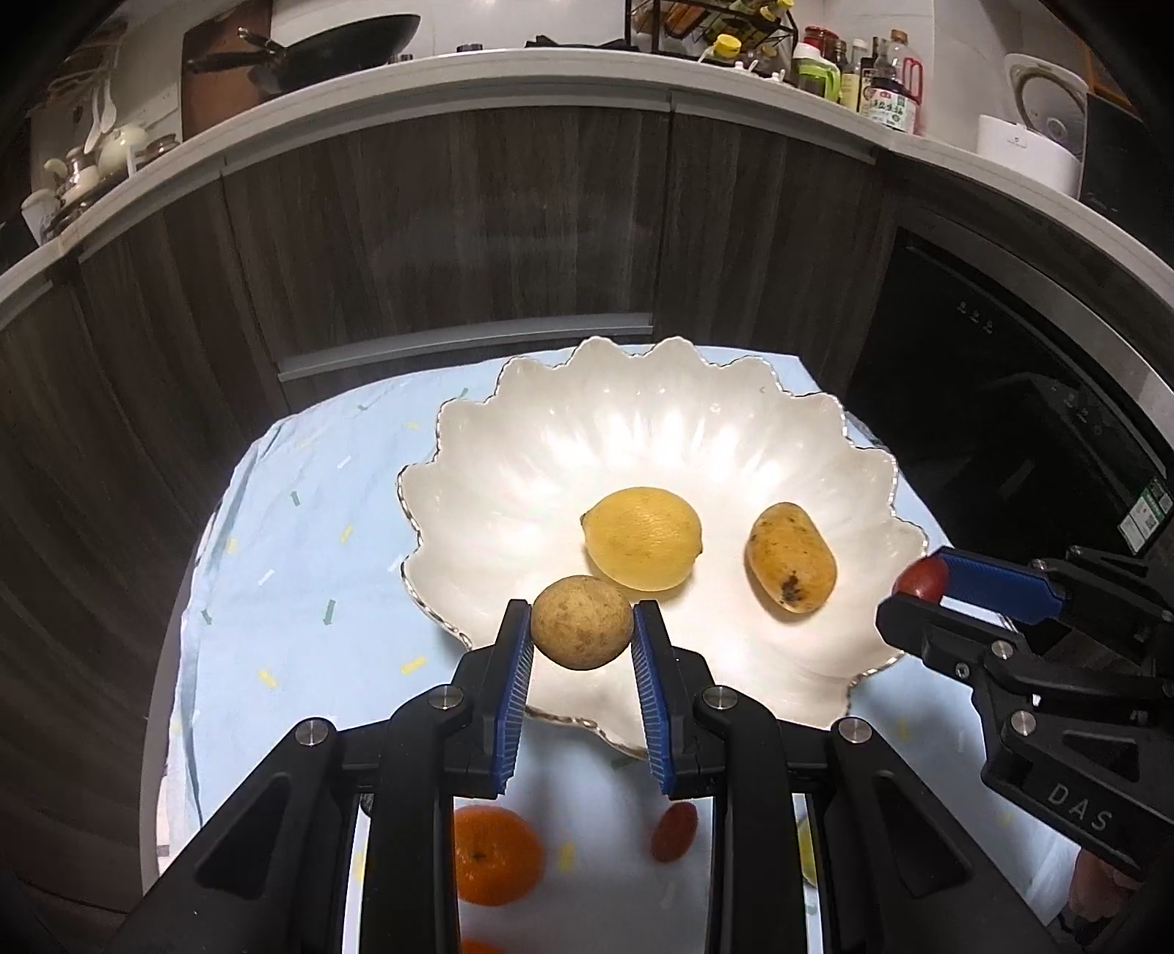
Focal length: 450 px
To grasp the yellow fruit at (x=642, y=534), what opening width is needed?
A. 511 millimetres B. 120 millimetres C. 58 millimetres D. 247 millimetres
C
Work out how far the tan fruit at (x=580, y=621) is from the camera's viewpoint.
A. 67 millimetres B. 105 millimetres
B
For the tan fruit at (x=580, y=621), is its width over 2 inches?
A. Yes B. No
B
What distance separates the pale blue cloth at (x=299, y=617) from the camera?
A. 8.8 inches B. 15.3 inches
A
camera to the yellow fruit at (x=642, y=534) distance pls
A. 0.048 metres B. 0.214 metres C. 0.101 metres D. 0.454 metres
B
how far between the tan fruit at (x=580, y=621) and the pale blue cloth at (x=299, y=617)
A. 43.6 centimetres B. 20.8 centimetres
B
